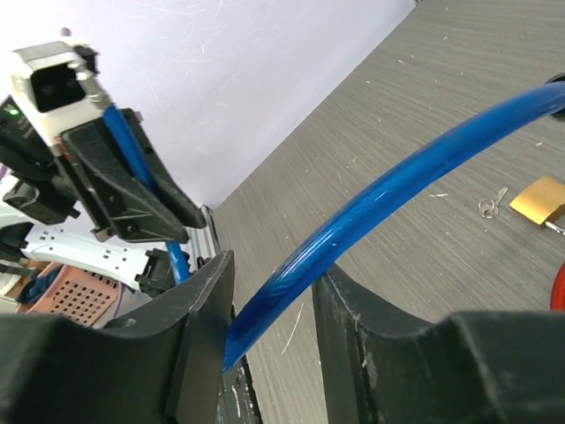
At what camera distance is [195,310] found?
8.2 centimetres

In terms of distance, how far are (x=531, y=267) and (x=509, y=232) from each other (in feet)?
0.15

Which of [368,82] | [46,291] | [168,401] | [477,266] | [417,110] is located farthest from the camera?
[46,291]

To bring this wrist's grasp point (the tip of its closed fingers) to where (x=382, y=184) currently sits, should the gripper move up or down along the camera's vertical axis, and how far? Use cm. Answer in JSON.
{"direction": "up", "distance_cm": 2.8}

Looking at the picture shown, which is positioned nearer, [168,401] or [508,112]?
[168,401]

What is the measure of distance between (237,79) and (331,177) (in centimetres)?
34.1

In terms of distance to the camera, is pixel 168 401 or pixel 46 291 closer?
pixel 168 401

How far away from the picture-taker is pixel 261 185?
78.5 cm

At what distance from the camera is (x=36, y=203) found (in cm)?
36.4

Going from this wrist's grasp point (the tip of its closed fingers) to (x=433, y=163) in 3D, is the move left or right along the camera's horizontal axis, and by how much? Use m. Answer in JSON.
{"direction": "right", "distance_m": 0.049}

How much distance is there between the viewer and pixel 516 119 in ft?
0.34

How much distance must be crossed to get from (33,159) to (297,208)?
0.43m

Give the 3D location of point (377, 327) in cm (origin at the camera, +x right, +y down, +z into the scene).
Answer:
(2.0, 2.2, 6.8)

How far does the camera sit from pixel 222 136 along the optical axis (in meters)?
0.85

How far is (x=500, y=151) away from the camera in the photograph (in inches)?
17.12

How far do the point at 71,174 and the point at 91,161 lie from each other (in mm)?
30

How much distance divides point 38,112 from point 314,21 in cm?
66.6

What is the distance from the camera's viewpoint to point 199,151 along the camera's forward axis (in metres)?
0.85

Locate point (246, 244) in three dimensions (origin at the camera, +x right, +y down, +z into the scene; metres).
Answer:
(-0.063, 0.057, 0.705)

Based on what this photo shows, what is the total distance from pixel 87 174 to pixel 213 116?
58.0cm

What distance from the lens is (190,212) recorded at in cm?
26.7

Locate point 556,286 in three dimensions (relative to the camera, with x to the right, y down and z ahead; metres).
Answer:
(0.258, 0.065, 0.318)

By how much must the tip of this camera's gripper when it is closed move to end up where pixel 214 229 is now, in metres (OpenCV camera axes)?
(-0.153, 0.015, 0.707)

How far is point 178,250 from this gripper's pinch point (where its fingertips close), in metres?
0.17

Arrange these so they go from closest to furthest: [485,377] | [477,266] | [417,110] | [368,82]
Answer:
1. [485,377]
2. [477,266]
3. [417,110]
4. [368,82]

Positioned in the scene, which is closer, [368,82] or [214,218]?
[368,82]

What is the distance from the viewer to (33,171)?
13.32 inches
